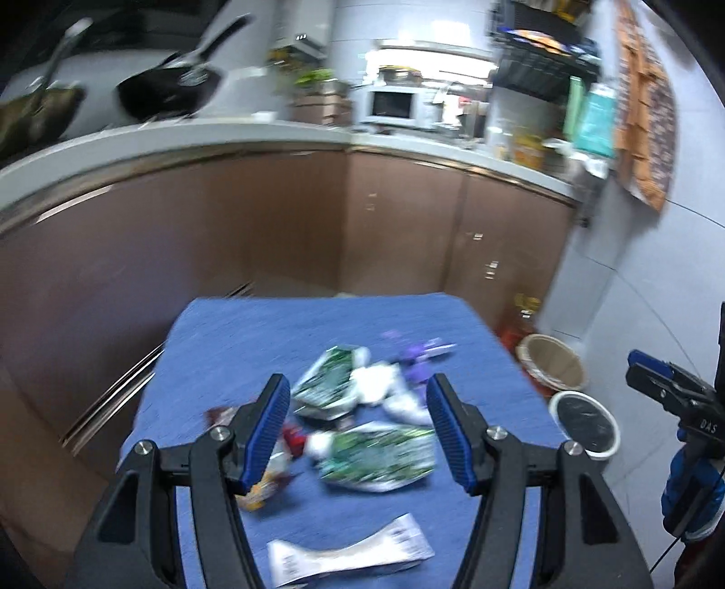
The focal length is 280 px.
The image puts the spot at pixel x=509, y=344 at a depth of 94.8 cm.
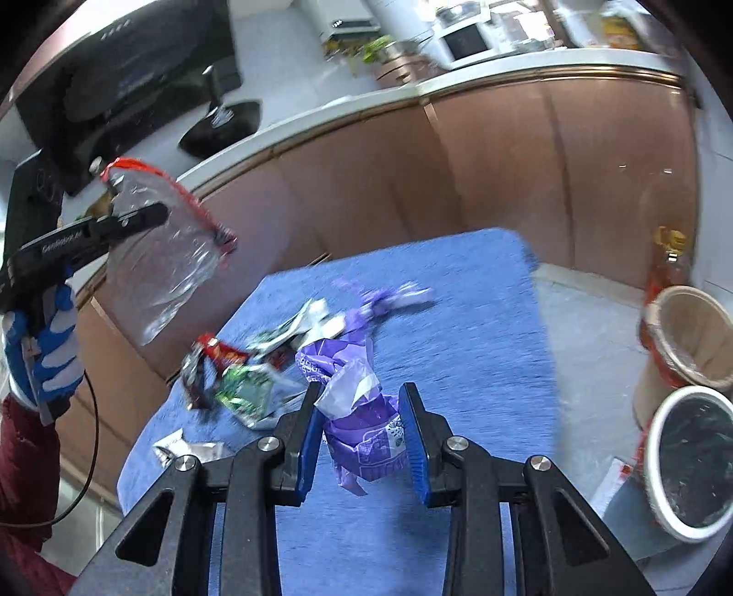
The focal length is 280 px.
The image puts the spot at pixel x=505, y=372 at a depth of 22.2 cm.
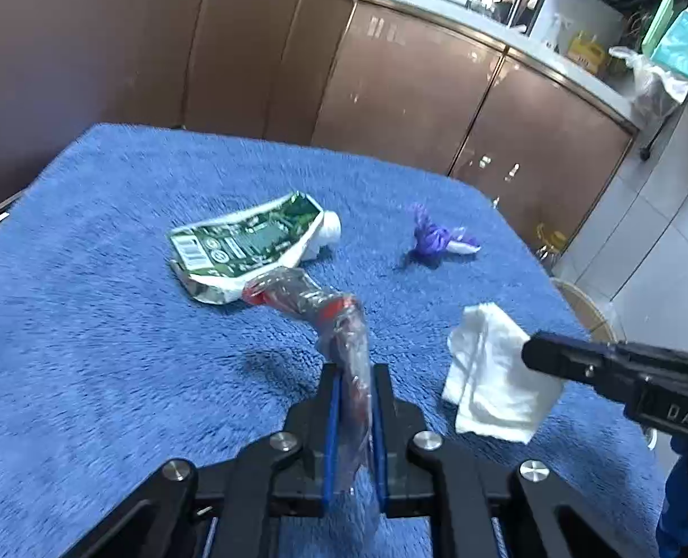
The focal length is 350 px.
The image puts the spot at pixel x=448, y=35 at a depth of 74.4 cm.
